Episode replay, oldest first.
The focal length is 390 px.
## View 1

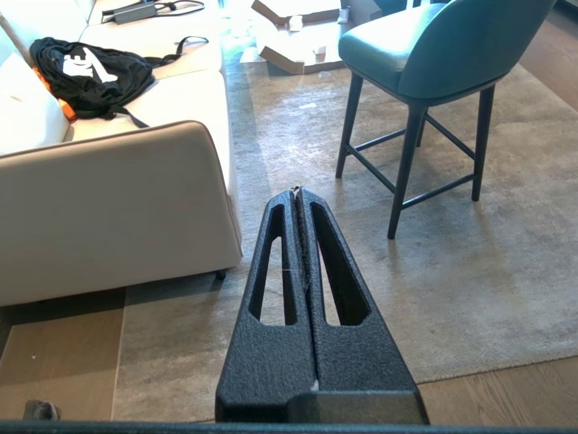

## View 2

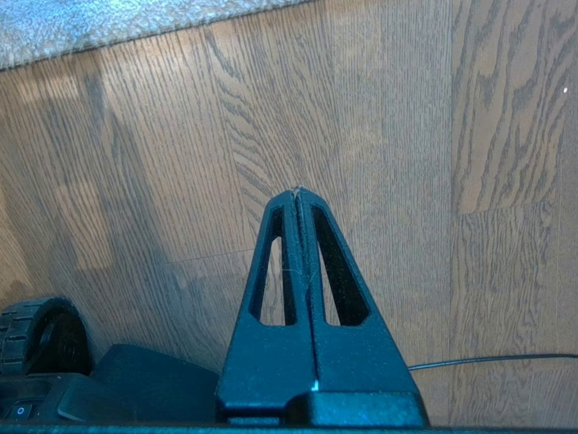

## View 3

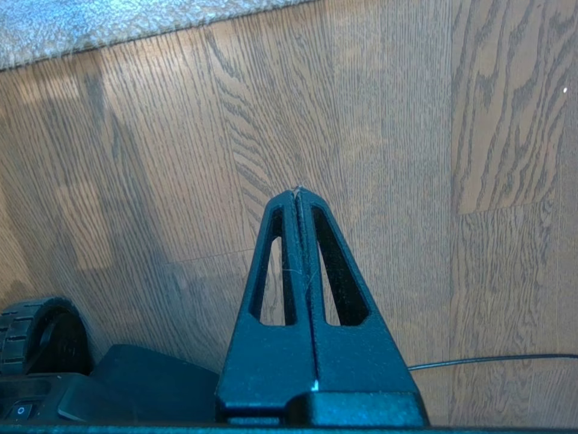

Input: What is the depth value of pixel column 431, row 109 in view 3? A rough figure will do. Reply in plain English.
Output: Its depth is about 44 centimetres.
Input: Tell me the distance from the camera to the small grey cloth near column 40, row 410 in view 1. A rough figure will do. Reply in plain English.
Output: Around 101 centimetres.
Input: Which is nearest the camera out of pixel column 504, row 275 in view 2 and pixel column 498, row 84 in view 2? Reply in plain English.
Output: Pixel column 498, row 84 in view 2 sits closer.
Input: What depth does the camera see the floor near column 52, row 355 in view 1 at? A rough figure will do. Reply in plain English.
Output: About 119 centimetres.
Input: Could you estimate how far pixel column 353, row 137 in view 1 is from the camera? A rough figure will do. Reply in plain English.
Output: Maybe 179 centimetres.
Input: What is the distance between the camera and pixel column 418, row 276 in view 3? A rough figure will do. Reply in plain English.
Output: Roughly 53 centimetres from the viewpoint.
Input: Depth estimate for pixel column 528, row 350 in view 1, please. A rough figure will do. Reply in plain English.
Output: The camera is 113 centimetres from pixel column 528, row 350 in view 1.
